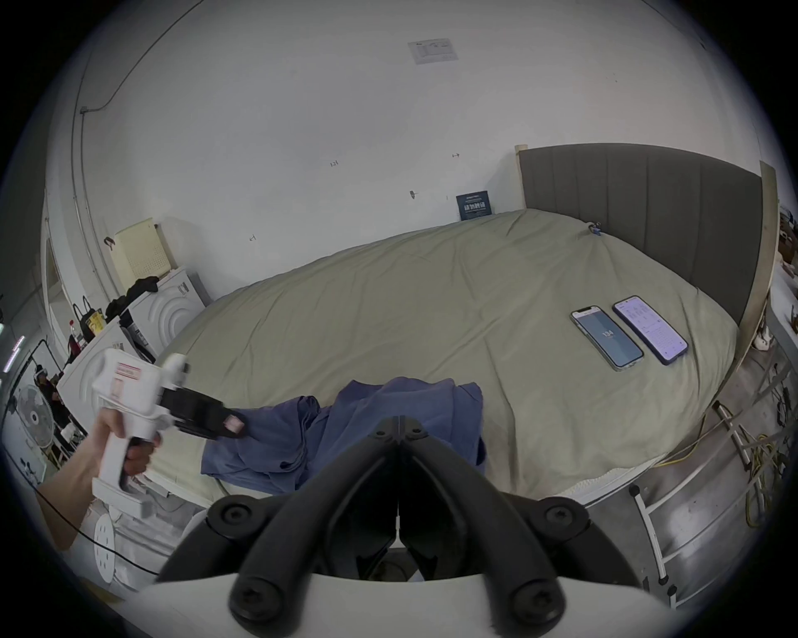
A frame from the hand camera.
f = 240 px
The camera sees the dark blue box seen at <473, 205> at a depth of 113.1cm.
